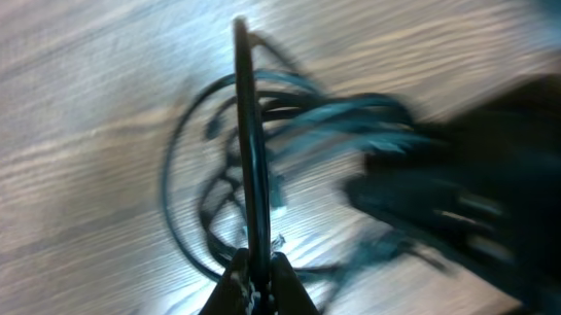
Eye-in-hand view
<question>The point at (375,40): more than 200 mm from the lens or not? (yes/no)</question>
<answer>yes</answer>
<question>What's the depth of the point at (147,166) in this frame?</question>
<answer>That's 28.2 cm.</answer>
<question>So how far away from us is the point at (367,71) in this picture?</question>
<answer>Looks like 32.4 cm.</answer>
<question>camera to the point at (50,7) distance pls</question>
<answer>Maybe 24.2 cm.</answer>
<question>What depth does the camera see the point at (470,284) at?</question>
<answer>Estimated at 40.8 cm.</answer>
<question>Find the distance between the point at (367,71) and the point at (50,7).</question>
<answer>It comes to 27.3 cm.</answer>
